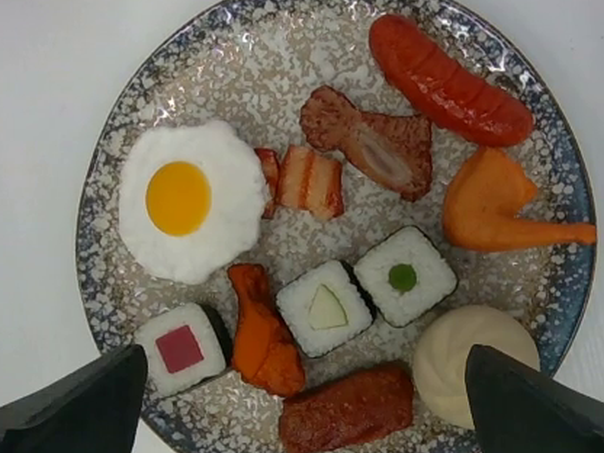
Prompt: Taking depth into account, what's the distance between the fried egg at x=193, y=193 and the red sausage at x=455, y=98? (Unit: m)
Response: Roughly 0.139 metres in a straight line.

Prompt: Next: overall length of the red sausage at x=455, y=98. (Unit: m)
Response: I'd put the red sausage at x=455, y=98 at 0.091 metres.

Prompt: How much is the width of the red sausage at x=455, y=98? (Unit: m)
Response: It's about 0.027 metres across.

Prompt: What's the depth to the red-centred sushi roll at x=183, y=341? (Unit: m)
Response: About 0.296 metres.

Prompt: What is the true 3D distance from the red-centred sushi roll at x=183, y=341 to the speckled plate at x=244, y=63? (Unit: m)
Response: approx 0.156 metres

